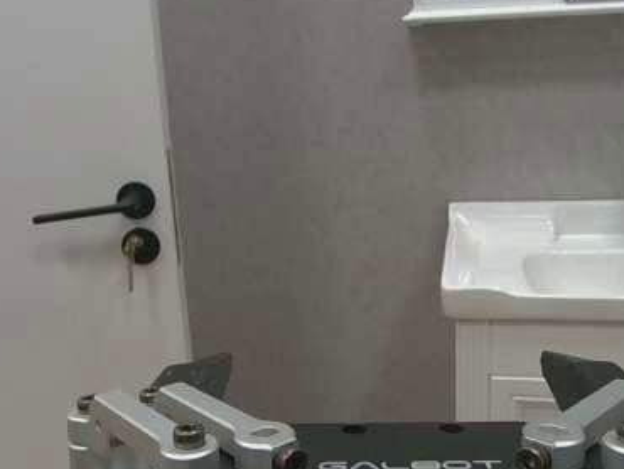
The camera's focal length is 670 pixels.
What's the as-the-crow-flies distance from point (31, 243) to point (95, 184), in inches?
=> 5.0 in
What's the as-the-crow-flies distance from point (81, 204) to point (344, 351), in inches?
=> 30.8 in
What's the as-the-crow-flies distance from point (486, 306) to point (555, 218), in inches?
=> 18.3 in
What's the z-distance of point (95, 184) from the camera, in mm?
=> 920 mm
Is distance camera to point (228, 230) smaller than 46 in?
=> No
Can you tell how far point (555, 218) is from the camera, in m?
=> 1.317 m
